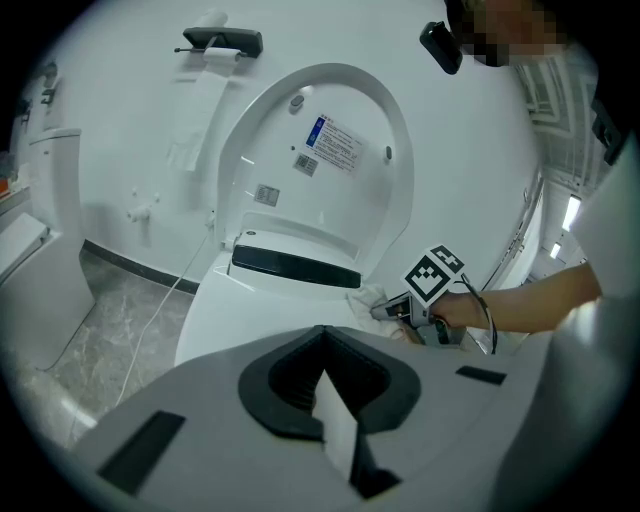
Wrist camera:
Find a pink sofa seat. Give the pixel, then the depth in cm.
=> not in view
